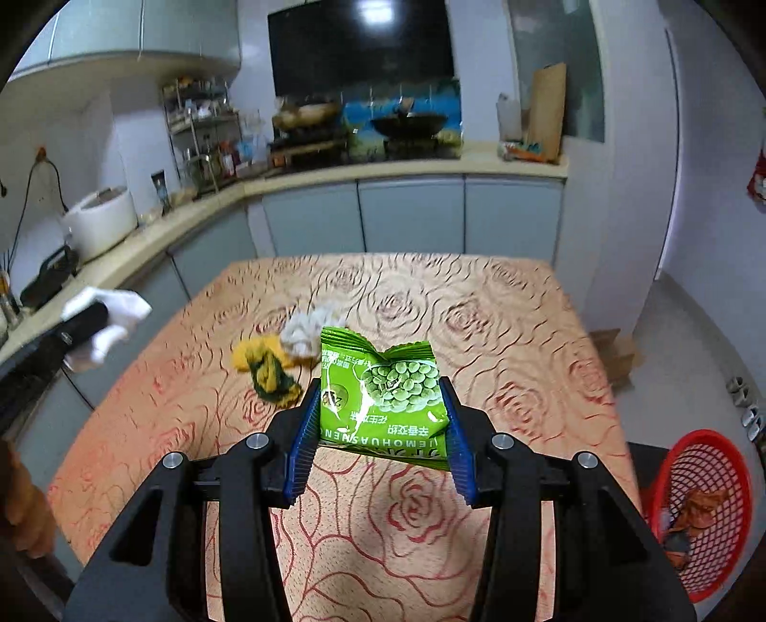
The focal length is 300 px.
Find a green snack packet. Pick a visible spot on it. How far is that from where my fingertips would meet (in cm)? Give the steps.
Where the fingertips would meet: at (383, 395), depth ≈ 12.9 cm
Green snack packet: at (388, 393), depth ≈ 10.2 cm
Forward = object depth - fingertip depth = 10.2 - 12.9 = -2.7 cm
Right of the fingertips ≈ 0.2 cm
Down from the fingertips ≈ -0.9 cm
Straight-line distance = √(forward² + right² + down²) = √((-2.7)² + 0.2² + (-0.9)²) = 2.9 cm
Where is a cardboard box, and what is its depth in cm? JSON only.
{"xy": [615, 354], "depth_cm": 80.1}
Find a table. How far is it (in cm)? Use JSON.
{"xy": [503, 335], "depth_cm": 32.9}
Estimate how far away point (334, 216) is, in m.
1.005
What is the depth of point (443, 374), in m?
0.294
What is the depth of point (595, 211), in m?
0.682
